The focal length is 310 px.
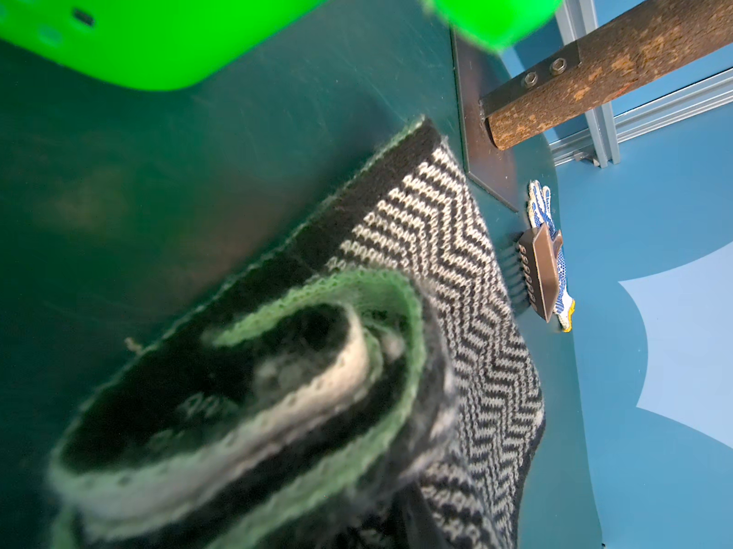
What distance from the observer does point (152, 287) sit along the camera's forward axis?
8.3 centimetres

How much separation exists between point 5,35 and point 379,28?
0.164m

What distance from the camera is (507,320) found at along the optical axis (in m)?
0.196

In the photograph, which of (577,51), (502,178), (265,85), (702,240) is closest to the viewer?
(265,85)

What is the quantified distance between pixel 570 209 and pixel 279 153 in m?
0.644

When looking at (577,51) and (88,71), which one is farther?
(577,51)

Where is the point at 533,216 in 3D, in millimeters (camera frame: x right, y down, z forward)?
(205, -66, 383)

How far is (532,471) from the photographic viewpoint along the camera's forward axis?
291 mm

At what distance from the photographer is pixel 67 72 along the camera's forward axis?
2.99 inches

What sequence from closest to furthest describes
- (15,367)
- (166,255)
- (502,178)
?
(15,367), (166,255), (502,178)

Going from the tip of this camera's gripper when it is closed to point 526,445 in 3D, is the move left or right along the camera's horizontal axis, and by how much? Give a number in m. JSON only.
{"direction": "right", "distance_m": 0.111}

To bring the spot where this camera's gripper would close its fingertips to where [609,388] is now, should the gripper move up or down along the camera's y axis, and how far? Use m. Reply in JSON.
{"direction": "down", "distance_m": 0.135}

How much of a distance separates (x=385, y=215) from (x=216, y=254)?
0.066 m

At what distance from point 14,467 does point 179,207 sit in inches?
2.55

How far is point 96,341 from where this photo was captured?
7.3cm

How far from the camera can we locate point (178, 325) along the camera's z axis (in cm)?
8.5

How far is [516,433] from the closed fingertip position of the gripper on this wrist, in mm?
156

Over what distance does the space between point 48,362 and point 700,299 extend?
0.726m

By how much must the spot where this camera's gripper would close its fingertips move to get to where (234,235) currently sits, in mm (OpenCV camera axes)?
(-43, -66, 9)

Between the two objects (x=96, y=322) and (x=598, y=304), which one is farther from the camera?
(x=598, y=304)

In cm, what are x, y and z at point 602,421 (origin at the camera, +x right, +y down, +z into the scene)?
(42.0, 24.6, 53.6)

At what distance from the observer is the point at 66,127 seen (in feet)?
0.244

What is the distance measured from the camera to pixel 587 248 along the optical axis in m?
0.575

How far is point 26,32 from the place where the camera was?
6.6 centimetres

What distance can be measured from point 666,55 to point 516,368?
8.98 inches

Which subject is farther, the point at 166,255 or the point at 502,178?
the point at 502,178

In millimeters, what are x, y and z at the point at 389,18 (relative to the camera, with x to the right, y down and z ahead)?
(14, -143, 191)
